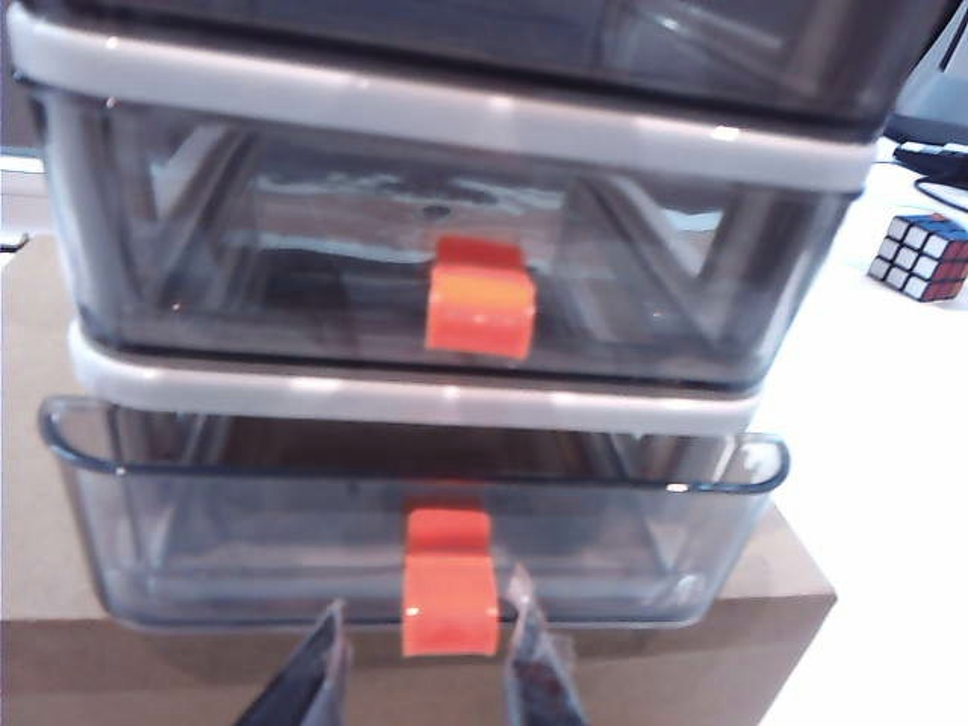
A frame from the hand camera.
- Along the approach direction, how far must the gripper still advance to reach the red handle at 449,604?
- 2.1 centimeters
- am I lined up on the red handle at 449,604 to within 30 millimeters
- yep
